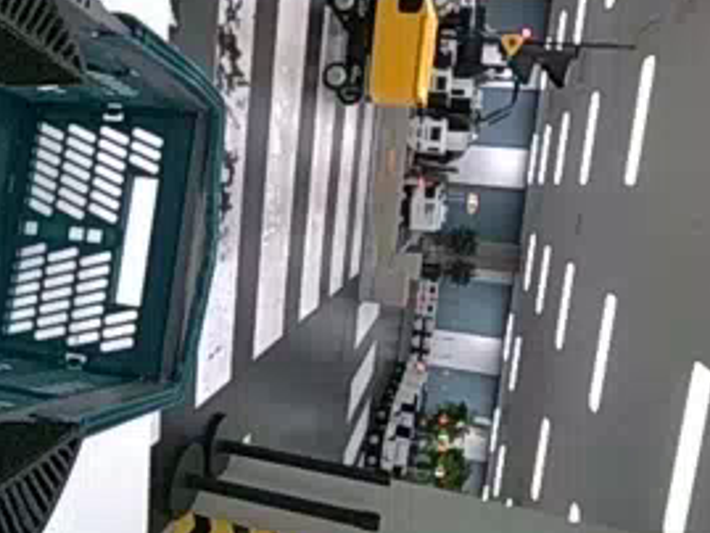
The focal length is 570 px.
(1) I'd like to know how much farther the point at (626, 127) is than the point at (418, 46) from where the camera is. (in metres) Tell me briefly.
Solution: About 2.42 m further away.
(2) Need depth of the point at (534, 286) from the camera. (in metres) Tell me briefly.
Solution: Depth: 11.49 m.
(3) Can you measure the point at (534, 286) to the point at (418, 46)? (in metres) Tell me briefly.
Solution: Roughly 8.35 m in a straight line.
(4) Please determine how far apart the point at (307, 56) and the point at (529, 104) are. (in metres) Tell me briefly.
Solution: Estimated: 11.28 m.
